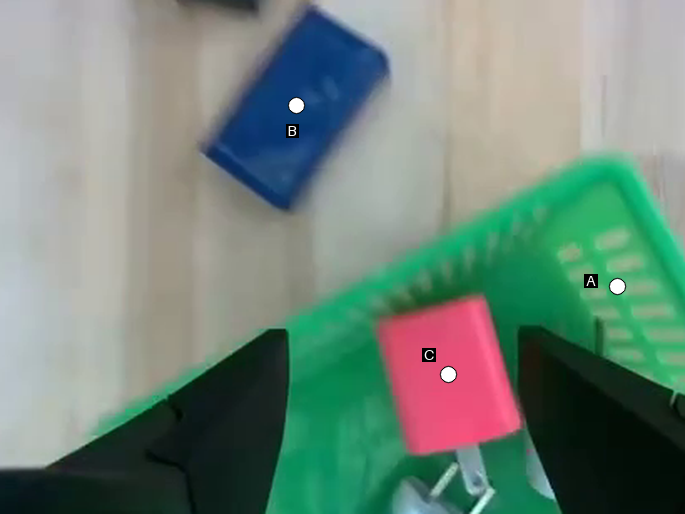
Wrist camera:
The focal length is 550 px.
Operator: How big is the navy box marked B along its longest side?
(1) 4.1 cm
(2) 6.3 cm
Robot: 2
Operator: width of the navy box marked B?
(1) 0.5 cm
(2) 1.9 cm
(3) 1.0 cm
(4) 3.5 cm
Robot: 4
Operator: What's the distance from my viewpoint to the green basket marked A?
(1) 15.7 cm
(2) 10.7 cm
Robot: 1
